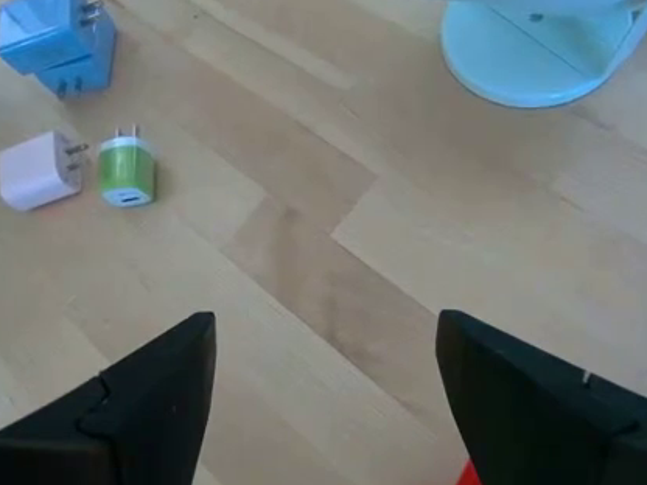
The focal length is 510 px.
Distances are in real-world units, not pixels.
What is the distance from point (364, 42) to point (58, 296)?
25.7cm

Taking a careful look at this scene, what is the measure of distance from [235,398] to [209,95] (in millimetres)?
201

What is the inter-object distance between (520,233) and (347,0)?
0.20m

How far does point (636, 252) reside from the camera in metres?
0.27

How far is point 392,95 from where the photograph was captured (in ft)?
1.05

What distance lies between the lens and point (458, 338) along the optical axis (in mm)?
97

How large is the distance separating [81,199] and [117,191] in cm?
4.8

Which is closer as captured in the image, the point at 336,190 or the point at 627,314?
the point at 627,314

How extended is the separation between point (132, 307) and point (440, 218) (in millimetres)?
188

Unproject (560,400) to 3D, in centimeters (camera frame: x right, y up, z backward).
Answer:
(3.1, -2.1, -6.9)

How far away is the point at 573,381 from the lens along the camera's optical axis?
75mm

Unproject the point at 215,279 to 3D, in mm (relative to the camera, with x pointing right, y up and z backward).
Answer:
(-65, -22, -297)

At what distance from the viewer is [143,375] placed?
72mm

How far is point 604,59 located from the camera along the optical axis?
0.29m

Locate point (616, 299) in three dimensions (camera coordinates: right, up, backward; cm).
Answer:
(14.5, -2.8, -26.0)

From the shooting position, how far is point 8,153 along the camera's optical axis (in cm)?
32.0

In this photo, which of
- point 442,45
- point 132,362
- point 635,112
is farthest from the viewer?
point 442,45

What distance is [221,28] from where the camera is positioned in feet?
1.18

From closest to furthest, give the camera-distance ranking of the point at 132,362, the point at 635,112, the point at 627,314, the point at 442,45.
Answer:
the point at 132,362 → the point at 627,314 → the point at 635,112 → the point at 442,45

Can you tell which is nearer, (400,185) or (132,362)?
(132,362)

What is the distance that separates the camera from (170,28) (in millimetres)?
368

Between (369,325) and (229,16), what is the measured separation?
245 mm

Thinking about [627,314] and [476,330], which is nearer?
[476,330]
